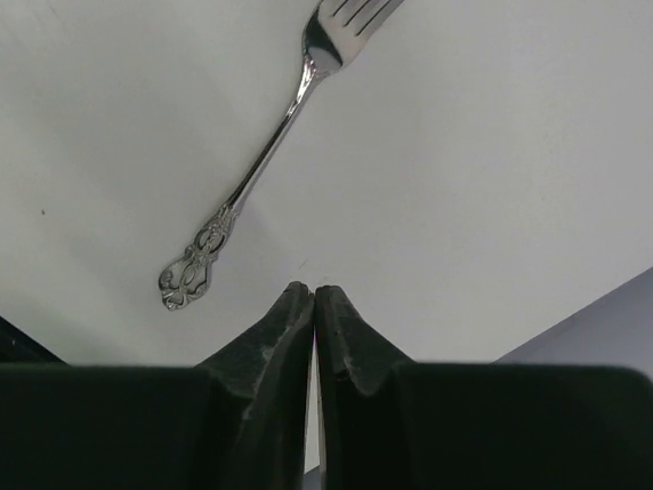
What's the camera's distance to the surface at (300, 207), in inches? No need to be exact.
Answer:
I'd say 9 in.
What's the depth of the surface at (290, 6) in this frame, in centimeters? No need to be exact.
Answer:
Somewhere near 17 cm.
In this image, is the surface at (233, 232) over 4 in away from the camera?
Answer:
yes
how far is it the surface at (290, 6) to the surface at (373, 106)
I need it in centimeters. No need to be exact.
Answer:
About 6 cm apart.
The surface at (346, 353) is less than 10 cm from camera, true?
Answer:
yes
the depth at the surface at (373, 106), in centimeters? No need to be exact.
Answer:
Approximately 21 cm.
